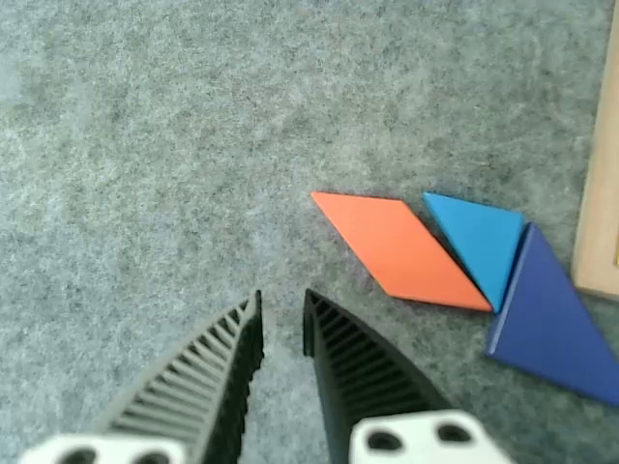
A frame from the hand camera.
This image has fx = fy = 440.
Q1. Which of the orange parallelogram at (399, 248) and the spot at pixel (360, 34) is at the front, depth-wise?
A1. The orange parallelogram at (399, 248).

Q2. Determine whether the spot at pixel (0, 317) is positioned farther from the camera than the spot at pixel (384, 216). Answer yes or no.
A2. Yes.

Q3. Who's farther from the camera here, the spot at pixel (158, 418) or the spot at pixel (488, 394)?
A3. The spot at pixel (488, 394).

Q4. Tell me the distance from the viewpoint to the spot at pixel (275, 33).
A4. 18.6 centimeters.

